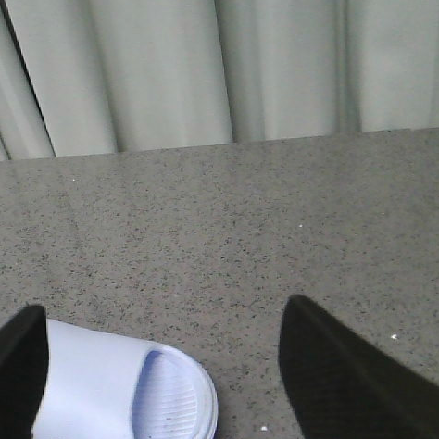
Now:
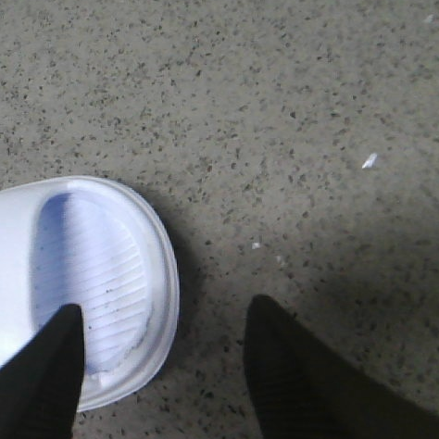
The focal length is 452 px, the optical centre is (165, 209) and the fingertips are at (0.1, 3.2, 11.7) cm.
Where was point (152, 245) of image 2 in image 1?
[207, 397]
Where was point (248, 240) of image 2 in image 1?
[260, 423]
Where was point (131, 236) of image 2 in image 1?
[194, 389]
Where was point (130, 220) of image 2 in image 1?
[195, 379]
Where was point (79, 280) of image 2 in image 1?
[150, 408]
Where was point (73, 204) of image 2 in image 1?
[160, 361]
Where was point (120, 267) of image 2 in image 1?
[180, 406]
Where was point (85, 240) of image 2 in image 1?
[161, 385]
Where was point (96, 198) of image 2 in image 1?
[177, 361]
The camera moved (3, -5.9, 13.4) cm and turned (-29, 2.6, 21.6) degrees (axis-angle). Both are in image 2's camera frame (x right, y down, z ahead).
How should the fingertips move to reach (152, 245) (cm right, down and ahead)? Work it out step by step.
In image 1: (207, 397)
Lens distortion: small
With the camera's turn undone = (207, 397) rotated by (29, -2.6, -21.6) degrees = (205, 140)
Shift in y = 140 - 245 = -105 px
Pixels from centre = 140 - 209 = -69 px
Depth = (focal length × move down - pixels from centre × move ahead) / shift = (452 × (-5.9) - (-69) × 13.4) / (-105) = (-2666.8 - (-924.6)) / (-105) = -1742.2 / (-105) = 16.6 cm
Right of the camera = (x - centre x) × depth / focal length = (152 - 165) × 16.6 / 452 = -0.5 cm
Down from the camera = (y - centre y) × depth / focal length = (245 - 209) × 16.6 / 452 = 1.3 cm
Offset = (right, down, depth) - fingertips = (-0.5, 1.3, 16.6) - (0.1, 3.2, 11.7) = (-0.6, -1.9, 4.9) cm
Between the fingers? no
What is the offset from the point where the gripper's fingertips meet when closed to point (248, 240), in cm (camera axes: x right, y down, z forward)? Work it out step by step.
In image 1: (260, 423)
Lens distortion: small
With the camera's turn undone = (260, 423) rotated by (29, -2.6, -21.6) degrees = (257, 143)
Shift in y = 143 - 240 = -97 px
Pixels from centre = 143 - 209 = -66 px
Depth = (focal length × move down - pixels from centre × move ahead) / shift = (452 × (-5.9) - (-66) × 13.4) / (-97) = (-2666.8 - (-884.4)) / (-97) = -1782.4 / (-97) = 18.4 cm
Right of the camera = (x - centre x) × depth / focal length = (248 - 165) × 18.4 / 452 = 3.4 cm
Down from the camera = (y - centre y) × depth / focal length = (240 - 209) × 18.4 / 452 = 1.3 cm
Offset = (right, down, depth) - fingertips = (3.4, 1.3, 18.4) - (0.1, 3.2, 11.7) = (3.3, -1.9, 6.7) cm
Between the fingers? no
